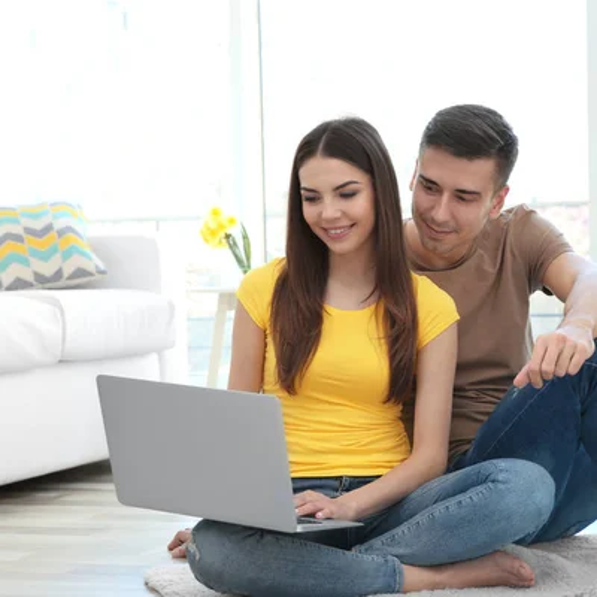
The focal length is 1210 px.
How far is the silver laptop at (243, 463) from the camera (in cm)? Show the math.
Edges: (116, 494), (359, 524)
True span ≈ 34.9 cm
Apparent span = √((359 − 116)² + (524 − 494)²) = 245 px
Distance from the camera = focal length × true span / apparent span = 1210 × 34.9 / 245 = 172.4 cm
